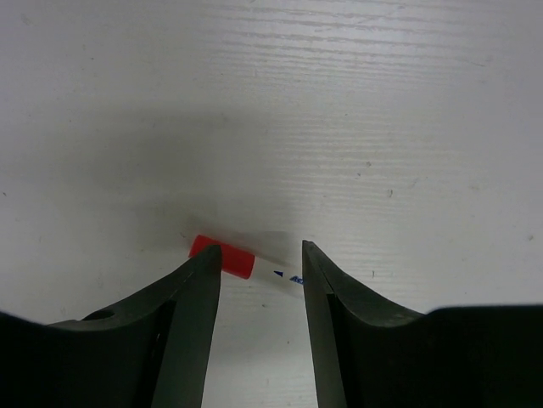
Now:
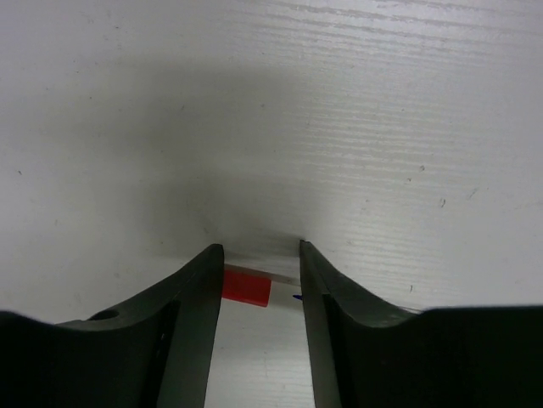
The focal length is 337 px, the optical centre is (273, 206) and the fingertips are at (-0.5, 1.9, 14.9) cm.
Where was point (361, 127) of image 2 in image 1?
[313, 132]
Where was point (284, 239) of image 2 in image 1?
[255, 236]
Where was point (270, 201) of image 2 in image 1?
[239, 203]
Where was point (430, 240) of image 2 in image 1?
[384, 227]
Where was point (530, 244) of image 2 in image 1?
[469, 224]
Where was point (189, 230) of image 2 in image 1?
[167, 236]
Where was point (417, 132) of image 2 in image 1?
[360, 132]
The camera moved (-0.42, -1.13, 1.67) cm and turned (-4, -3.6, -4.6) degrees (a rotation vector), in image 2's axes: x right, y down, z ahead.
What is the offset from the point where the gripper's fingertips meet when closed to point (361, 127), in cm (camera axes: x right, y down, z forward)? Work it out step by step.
Same point in image 1: (313, 132)
Lens distortion: small, but the point shifts too little to triangulate reliably
Depth ~ 13.2 cm
Right of the camera = (x - centre x) * depth / focal length = (361 - 273) * 13.2 / 337 = 3.4 cm
Down from the camera = (y - centre y) * depth / focal length = (127 - 206) * 13.2 / 337 = -3.1 cm
From the fingertips = (right, down, depth) - fingertips = (3.4, -3.1, 13.2) - (-0.5, 1.9, 14.9) = (3.9, -5.0, -1.7) cm
If I closed now, would that point be between the fingertips? no
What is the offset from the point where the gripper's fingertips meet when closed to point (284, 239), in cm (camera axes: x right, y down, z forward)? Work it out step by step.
Same point in image 1: (255, 236)
Lens distortion: small
Corrected for the turn = (255, 236) rotated by (4, 3.6, 4.6) degrees = (275, 212)
Shift in y = 212 - 239 = -27 px
Pixels from centre = 212 - 206 = 6 px
Depth = (focal length * move down - pixels from centre * move ahead) / shift = (337 * (-1.13) - 6 * 1.67) / (-27) = (-380.81 - 10.02) / (-27) = -390.83 / (-27) = 14.5 cm
Right of the camera = (x - centre x) * depth / focal length = (284 - 273) * 14.5 / 337 = 0.5 cm
Down from the camera = (y - centre y) * depth / focal length = (239 - 206) * 14.5 / 337 = 1.4 cm
From the fingertips = (right, down, depth) - fingertips = (0.5, 1.4, 14.5) - (-0.5, 1.9, 14.9) = (1.0, -0.5, -0.4) cm
If I closed now, would that point be between the fingertips? yes
